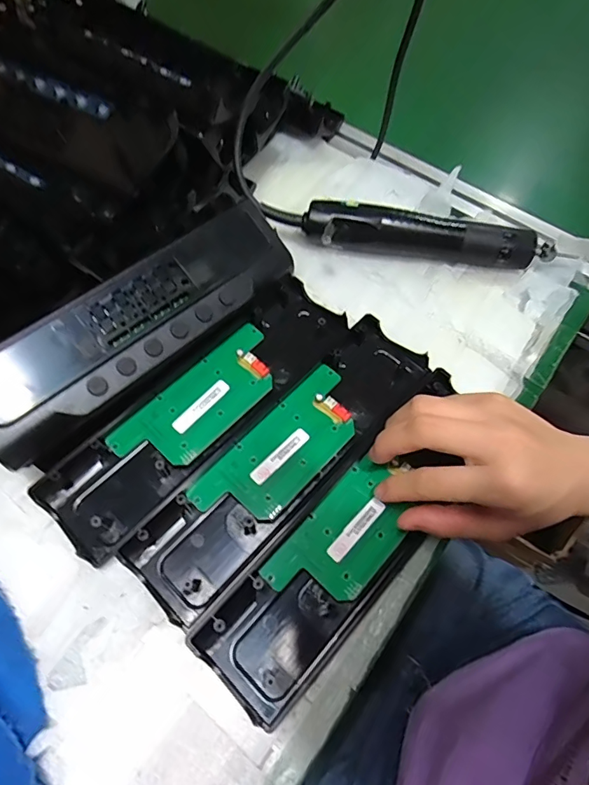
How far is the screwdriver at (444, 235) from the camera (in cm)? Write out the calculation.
Edges: (301, 219), (555, 252)
Real size across the view: about 22.2 cm
Apparent size = sqrt((555 - 301)^2 + (252 - 219)^2) = 256 px
Focal length: about 460 px
Distance from the camera = focal length * real size / apparent size = 460 * 22.2 / 256 = 39.9 cm
